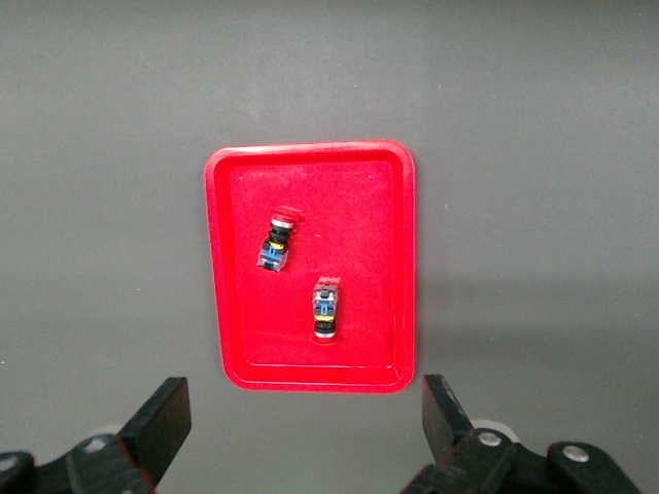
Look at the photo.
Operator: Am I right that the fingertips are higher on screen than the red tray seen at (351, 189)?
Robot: no
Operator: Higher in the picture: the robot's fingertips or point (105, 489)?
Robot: the robot's fingertips
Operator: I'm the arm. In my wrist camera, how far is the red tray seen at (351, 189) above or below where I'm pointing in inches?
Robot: up by 4.3
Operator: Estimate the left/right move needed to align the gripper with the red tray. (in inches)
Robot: right by 1.3
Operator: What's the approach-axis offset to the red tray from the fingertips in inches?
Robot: 14.2
